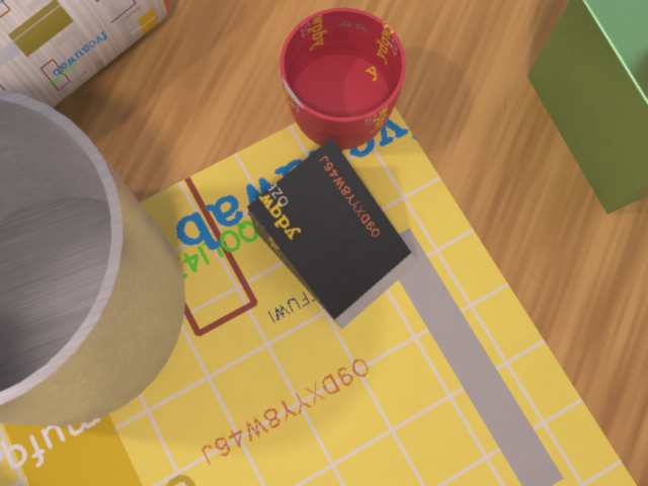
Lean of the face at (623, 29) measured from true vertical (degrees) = 90
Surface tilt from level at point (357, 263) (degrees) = 31
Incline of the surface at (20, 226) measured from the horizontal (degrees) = 0
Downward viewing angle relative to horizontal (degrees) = 75
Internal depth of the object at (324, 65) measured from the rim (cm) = 3
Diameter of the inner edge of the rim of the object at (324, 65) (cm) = 4
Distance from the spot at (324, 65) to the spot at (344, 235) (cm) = 8
